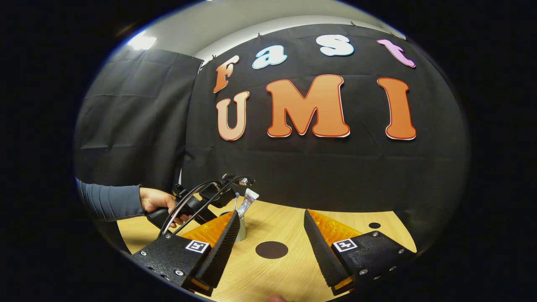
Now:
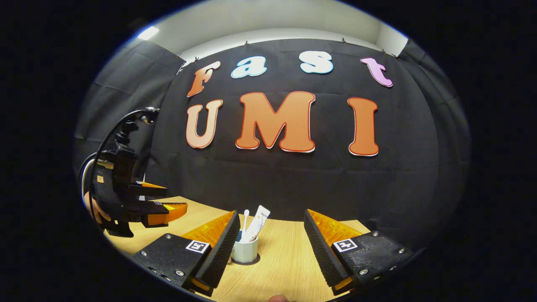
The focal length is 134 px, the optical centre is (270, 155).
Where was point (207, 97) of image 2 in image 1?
[233, 91]
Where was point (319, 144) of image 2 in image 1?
[354, 128]
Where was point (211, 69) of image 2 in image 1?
[231, 64]
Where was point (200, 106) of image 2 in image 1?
[228, 100]
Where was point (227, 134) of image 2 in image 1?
[257, 123]
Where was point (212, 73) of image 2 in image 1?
[233, 67]
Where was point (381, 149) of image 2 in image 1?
[419, 132]
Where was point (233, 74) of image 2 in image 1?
[254, 66]
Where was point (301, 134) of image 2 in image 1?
[333, 118]
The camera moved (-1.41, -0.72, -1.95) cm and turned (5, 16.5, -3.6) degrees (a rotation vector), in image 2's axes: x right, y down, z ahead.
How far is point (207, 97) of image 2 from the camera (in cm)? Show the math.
In image 1: (233, 91)
Lens distortion: too large to triangulate
Depth ≈ 68.8 cm
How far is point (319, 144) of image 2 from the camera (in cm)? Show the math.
In image 1: (354, 128)
Lens distortion: too large to triangulate
Depth ≈ 51.8 cm
